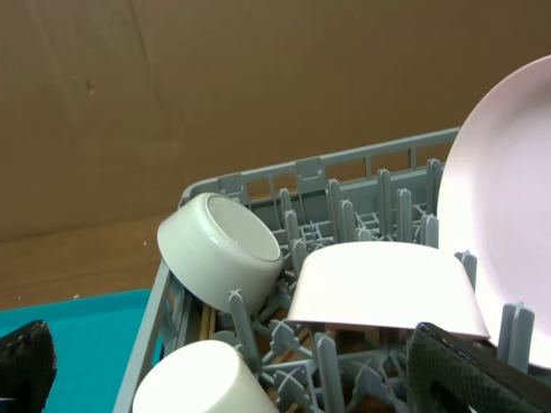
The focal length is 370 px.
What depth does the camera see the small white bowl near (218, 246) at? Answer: about 288 mm
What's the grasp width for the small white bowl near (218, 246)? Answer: about 104 mm
